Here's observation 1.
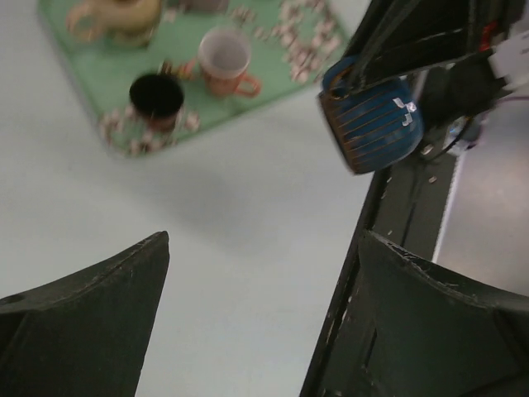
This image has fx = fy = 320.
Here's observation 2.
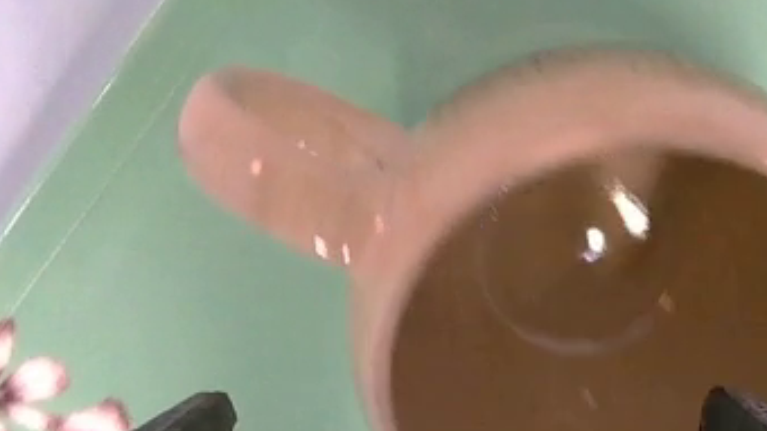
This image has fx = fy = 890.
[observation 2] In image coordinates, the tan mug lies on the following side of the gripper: right.
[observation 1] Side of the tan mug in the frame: left.
